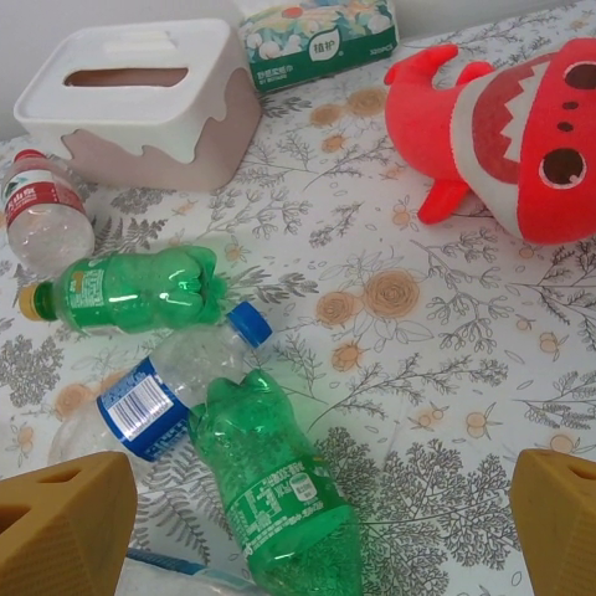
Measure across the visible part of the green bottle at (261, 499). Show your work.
True size ~ 5.8 cm
Endpoints: (225, 516), (328, 469)
Size in the image = sqrt((328 - 225)**2 + (516 - 469)**2) = 113 px
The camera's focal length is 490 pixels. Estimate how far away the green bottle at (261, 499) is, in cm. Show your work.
Depth = focal length * true size / size in the image = 490 * 5.8 / 113 = 25.2 cm
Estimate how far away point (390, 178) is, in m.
0.40
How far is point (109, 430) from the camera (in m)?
0.29
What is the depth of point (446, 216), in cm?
35.5
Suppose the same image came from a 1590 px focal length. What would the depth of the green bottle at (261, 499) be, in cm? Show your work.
Depth = focal length * true size / size in the image = 1590 * 5.8 / 113 = 81.6 cm
